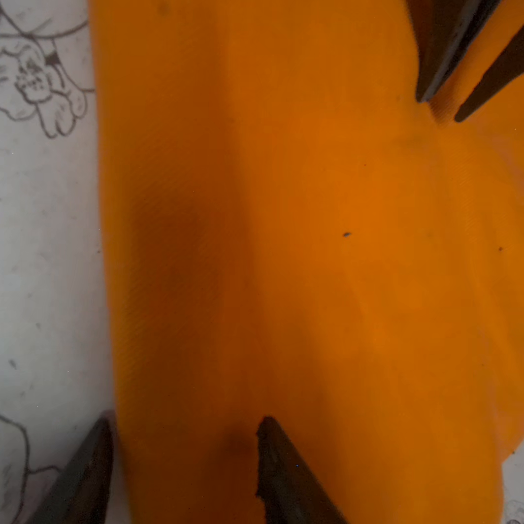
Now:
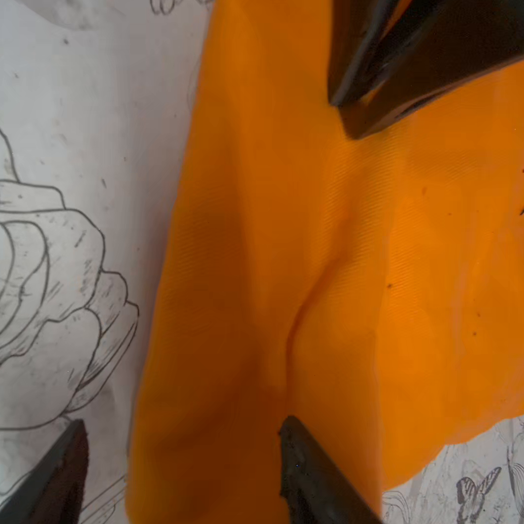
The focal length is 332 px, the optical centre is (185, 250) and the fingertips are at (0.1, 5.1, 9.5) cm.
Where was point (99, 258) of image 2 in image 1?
[22, 459]
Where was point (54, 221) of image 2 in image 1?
out of view
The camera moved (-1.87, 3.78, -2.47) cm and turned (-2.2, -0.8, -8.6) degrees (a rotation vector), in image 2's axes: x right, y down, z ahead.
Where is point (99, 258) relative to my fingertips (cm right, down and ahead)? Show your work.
Same point in image 1: (22, 459)
Lens distortion: small
Without the rotation = (22, 459) rotated by (2.2, 0.8, 8.6) degrees = (4, 415)
Shift in y = 415 − 258 = 157 px
Pixels from centre = 415 − 250 = 165 px
Depth = (focal length × move down − pixels from centre × move ahead) / shift = (332 × 3.78 − 165 × (-2.47)) / 157 = (1254.96 − (-407.55)) / 157 = 1662.51 / 157 = 10.6 cm
Right of the camera = (x − centre x) × depth / focal length = (99 − 185) × 10.6 / 332 = -2.7 cm
Down from the camera = (y − centre y) × depth / focal length = (258 − 250) × 10.6 / 332 = 0.3 cm
Offset = (right, down, depth) − fingertips = (-2.7, 0.3, 10.6) − (0.1, 5.1, 9.5) = (-2.8, -4.8, 1.1) cm
Would closing now pinch that exact spot? no
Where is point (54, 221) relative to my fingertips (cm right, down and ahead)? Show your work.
Same point in image 1: out of view, so can't triangulate
Estimated depth ≈ 10.5 cm
Right of the camera = (x − centre x) × depth / focal length = (54 − 185) × 10.5 / 332 = -4.1 cm
Down from the camera = (y − centre y) × depth / focal length = (221 − 250) × 10.5 / 332 = -0.9 cm
Offset = (right, down, depth) − fingertips = (-4.1, -0.9, 10.5) − (0.1, 5.1, 9.5) = (-4.2, -6.0, 1.0) cm
Would closing now pinch that exact spot? no
